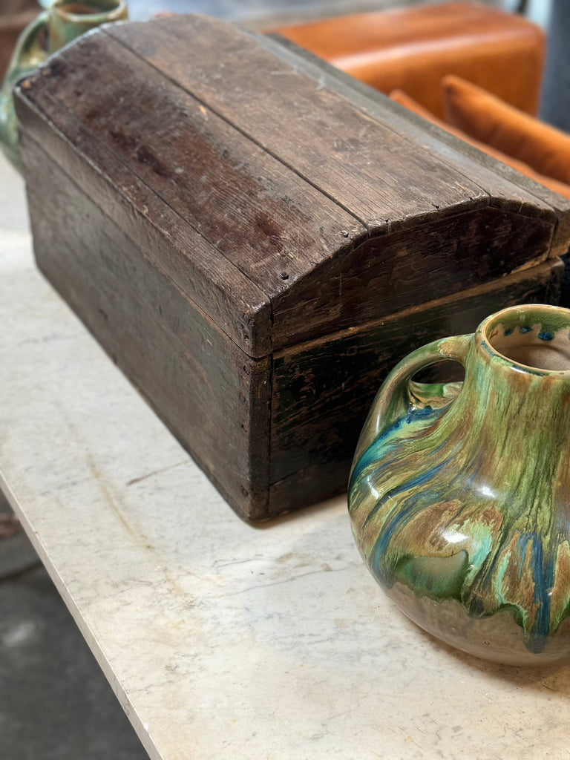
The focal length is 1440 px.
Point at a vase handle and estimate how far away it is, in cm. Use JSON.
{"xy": [413, 390], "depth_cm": 87.1}
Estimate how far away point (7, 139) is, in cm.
128.7
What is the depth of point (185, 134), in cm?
96.0
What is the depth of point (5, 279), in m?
1.197
